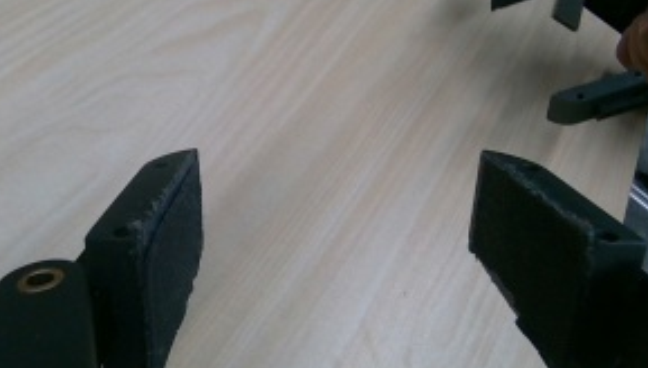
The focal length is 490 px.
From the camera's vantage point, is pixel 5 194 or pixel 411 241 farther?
pixel 411 241

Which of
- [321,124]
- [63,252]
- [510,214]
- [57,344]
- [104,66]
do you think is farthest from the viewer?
[321,124]

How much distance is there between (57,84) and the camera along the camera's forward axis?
206mm

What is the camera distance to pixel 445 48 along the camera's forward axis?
30.5 cm

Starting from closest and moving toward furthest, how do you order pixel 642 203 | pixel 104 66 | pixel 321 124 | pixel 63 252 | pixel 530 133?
pixel 63 252
pixel 104 66
pixel 321 124
pixel 530 133
pixel 642 203

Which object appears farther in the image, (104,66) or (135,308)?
(104,66)

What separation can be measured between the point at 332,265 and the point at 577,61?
0.249 metres

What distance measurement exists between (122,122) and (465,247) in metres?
0.172

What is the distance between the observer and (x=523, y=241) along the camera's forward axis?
8.6 centimetres

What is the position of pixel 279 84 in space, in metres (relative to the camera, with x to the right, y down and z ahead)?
(-0.023, -0.052, 0.248)

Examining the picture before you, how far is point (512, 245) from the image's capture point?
0.088m

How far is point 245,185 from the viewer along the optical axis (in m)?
0.218

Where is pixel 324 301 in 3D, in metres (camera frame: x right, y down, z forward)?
(0.000, 0.049, 0.208)

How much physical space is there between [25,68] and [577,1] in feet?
1.225

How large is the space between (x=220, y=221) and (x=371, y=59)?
0.438ft

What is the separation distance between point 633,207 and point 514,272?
54.41 inches

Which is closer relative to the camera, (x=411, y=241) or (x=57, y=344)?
(x=57, y=344)

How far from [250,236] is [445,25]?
198 millimetres

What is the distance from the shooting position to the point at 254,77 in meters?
0.244

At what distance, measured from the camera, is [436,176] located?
258mm

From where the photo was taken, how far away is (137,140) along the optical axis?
0.684 ft

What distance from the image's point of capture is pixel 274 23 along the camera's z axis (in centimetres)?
26.5

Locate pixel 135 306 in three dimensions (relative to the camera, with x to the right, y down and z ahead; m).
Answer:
(-0.027, 0.017, 0.069)
